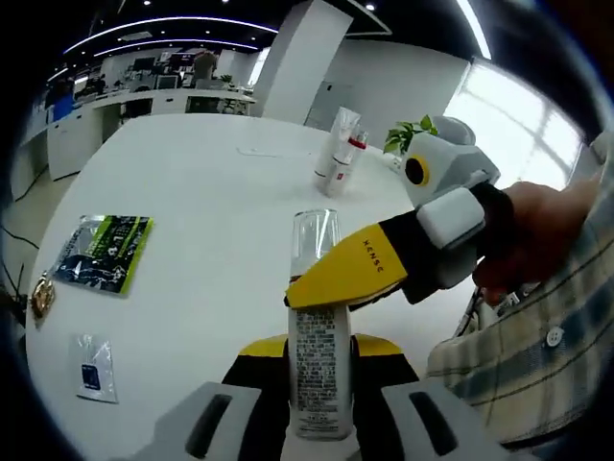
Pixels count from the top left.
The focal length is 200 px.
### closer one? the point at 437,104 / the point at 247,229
the point at 247,229

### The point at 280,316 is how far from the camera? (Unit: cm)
19.1 cm

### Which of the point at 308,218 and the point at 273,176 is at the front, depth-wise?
the point at 308,218

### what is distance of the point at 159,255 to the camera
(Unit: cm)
17.9 cm

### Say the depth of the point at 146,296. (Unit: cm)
14.1 cm

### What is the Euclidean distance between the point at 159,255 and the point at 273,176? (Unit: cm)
29.4 cm

